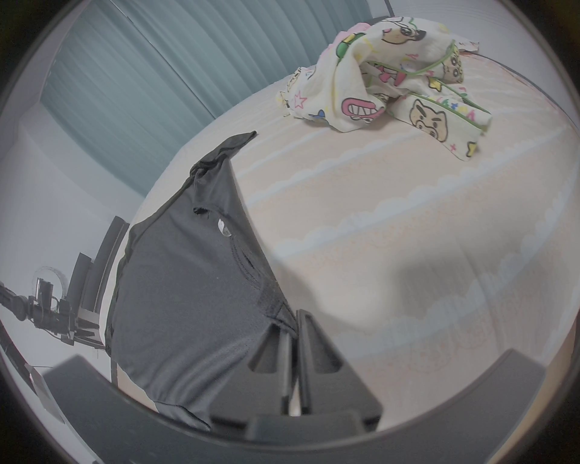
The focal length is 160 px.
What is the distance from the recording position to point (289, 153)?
0.194 m

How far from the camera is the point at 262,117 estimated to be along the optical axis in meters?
0.341

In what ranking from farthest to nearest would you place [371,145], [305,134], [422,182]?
[305,134] > [371,145] > [422,182]

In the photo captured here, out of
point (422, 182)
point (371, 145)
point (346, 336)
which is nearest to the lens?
point (346, 336)

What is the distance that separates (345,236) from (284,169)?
0.387ft

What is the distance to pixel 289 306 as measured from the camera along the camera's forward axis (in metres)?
0.097

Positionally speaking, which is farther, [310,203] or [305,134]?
[305,134]

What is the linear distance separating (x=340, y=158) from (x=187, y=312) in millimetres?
219

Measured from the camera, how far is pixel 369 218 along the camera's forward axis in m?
0.104

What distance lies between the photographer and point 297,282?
4.04 inches

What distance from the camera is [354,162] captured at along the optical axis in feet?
0.453

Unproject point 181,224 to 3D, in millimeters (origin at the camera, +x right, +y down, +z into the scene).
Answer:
(-175, -12, 221)

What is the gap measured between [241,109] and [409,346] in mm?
906

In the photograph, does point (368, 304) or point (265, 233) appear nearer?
point (368, 304)

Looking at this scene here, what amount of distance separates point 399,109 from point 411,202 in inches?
5.22

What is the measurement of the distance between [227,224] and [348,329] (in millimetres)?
131

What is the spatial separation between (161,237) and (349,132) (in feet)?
1.134

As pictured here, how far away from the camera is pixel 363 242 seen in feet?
0.320

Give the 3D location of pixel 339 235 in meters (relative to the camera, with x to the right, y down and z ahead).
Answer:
(0.035, 0.002, 0.108)

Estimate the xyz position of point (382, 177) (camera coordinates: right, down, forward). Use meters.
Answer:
(0.078, -0.046, 0.116)

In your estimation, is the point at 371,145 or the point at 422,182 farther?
the point at 371,145

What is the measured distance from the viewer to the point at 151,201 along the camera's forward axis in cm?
52.8

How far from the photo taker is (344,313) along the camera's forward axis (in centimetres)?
8.1
